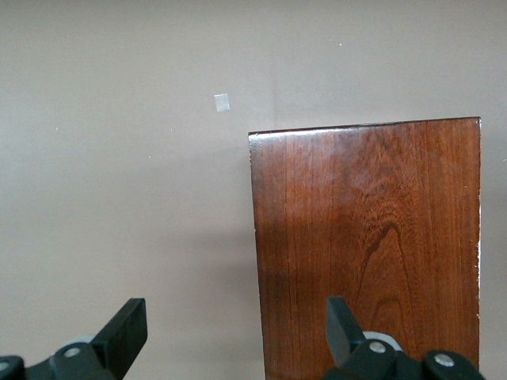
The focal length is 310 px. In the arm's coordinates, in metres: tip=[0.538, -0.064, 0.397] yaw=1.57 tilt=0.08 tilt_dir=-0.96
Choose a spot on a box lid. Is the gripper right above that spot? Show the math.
Box lid: at (368, 246)
Going straight down, the gripper lands at: (257, 225)
Offset right in the picture: about 0.127 m
Offset up in the picture: about -0.027 m
Picture right, in the arm's axes = (cos(yaw), sin(yaw)) = (cos(1.57), sin(1.57)) = (0.001, 1.000)
Picture up, in the arm's axes = (-sin(yaw), cos(yaw)) = (-1.000, 0.001)
Move = offset right * picture right + offset up * picture up = 0.127 * (0.001, 1.000) + (-0.027) * (-1.000, 0.001) = (0.027, 0.127) m
Goal = tip + move = (0.538, -0.064) + (0.027, 0.127) = (0.565, 0.063) m
Distance to move = sqrt(0.027^2 + 0.127^2) = 0.130 m
Lined up (within 0.02 m)? 0.130 >= 0.02, so no
